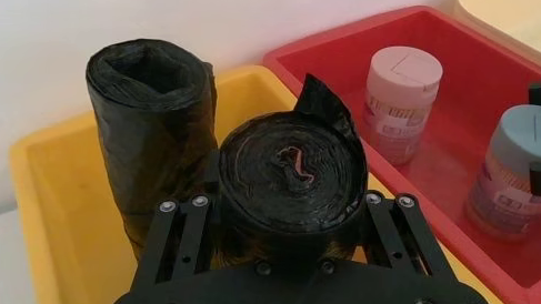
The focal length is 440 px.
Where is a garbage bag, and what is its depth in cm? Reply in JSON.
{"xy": [152, 91], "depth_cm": 15.7}
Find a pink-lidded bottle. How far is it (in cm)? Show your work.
Pixel: (403, 72)
Edges: (366, 96), (428, 112)
Size in the image = √((428 − 366)² + (112 − 96)²) = 64 px
Physical size ≈ 4.5 cm
Distance from the camera = focal length × physical size / size in the image = 440 × 4.5 / 64 = 30.9 cm
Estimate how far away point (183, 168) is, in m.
0.174
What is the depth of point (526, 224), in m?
0.274
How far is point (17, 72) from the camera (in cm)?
26.7
